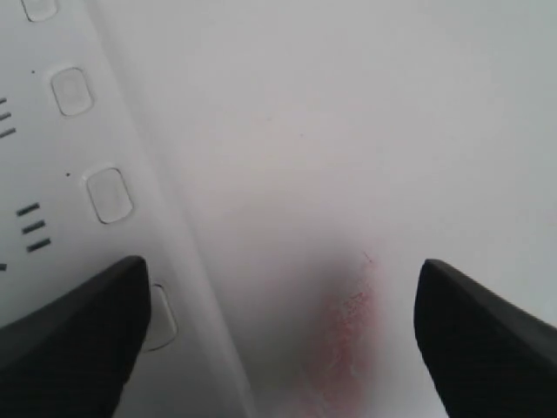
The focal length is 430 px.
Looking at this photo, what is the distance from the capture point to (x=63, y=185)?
147 millimetres

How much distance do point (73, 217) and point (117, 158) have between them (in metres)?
0.03

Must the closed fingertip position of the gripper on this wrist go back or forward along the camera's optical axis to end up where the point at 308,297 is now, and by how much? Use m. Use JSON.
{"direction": "forward", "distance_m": 0.040}

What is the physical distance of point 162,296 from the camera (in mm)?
140

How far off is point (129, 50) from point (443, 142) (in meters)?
0.14

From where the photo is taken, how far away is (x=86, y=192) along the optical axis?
147 mm

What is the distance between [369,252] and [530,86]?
9.9 cm

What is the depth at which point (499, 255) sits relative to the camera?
163 mm

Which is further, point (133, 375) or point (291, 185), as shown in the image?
point (291, 185)

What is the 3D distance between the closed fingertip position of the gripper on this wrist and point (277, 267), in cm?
4.3

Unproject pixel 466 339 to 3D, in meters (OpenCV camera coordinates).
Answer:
(0.041, 0.032, 0.094)

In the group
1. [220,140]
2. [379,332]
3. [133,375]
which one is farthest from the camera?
[220,140]

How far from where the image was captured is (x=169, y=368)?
136 millimetres

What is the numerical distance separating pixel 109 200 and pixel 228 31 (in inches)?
3.67

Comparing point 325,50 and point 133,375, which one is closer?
point 133,375

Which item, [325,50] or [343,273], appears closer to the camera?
[343,273]

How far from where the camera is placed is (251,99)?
182 mm

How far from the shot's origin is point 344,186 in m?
0.17

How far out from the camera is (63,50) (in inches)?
6.39

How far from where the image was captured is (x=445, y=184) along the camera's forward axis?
17.1 centimetres

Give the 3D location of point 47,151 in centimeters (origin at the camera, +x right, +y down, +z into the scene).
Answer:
(-8.0, -1.4, 15.0)

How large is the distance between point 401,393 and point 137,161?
0.403 ft

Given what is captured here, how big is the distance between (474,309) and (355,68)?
12.3 cm

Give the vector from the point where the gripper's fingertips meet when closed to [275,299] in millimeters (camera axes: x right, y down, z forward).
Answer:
(-2, 6, 40)

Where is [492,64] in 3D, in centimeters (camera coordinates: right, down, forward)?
(9.1, -5.4, 18.4)

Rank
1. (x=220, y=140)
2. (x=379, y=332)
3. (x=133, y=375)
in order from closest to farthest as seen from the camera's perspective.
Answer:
1. (x=133, y=375)
2. (x=379, y=332)
3. (x=220, y=140)

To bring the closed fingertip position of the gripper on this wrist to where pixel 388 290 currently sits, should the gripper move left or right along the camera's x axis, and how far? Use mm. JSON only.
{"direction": "right", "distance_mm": 40}
